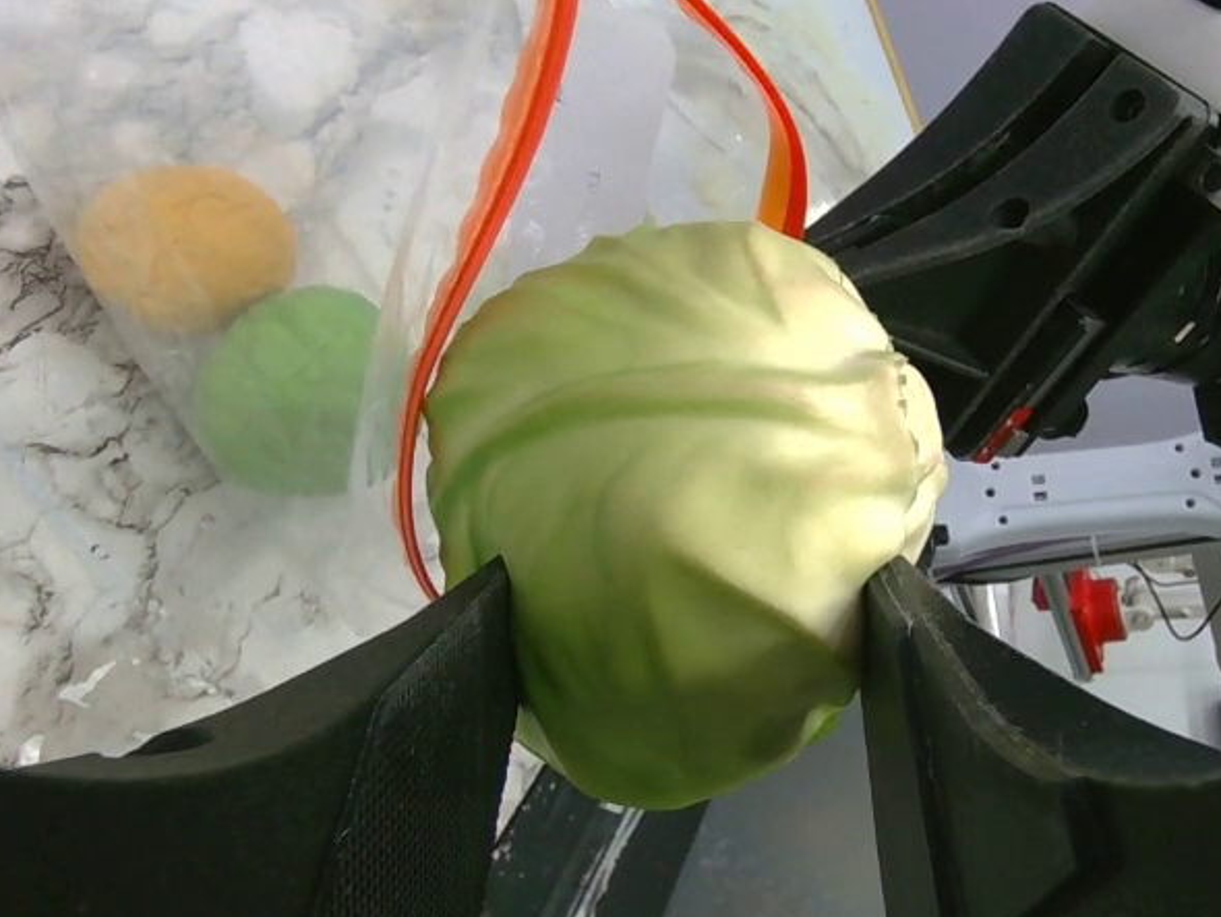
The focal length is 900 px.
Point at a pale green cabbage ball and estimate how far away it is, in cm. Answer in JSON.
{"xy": [681, 410], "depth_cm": 12.3}
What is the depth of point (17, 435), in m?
0.279
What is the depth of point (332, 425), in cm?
33.9
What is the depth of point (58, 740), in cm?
27.3
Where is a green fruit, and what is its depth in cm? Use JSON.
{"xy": [286, 365], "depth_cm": 32.4}
